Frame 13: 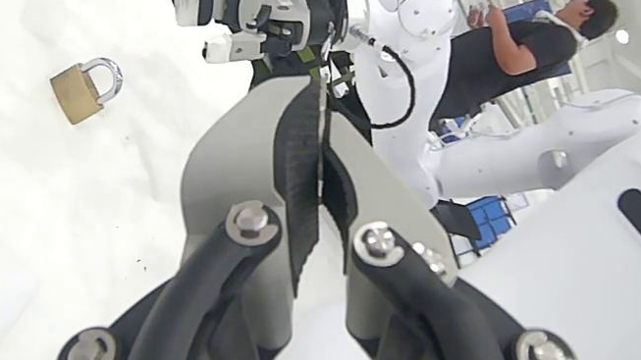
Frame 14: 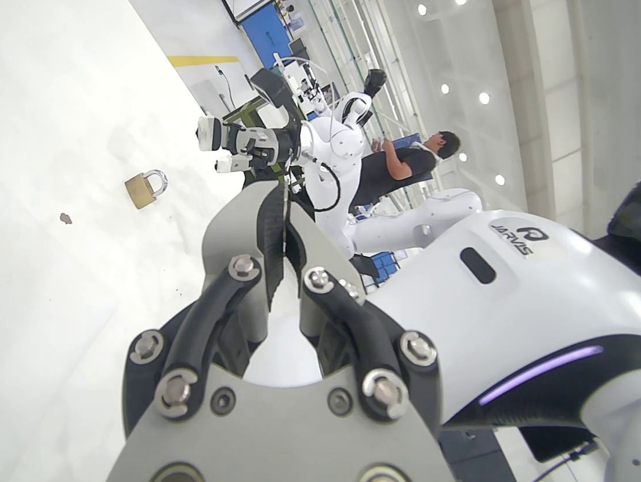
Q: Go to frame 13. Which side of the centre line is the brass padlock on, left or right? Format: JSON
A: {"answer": "left"}
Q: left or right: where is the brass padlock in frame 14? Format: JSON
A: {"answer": "left"}
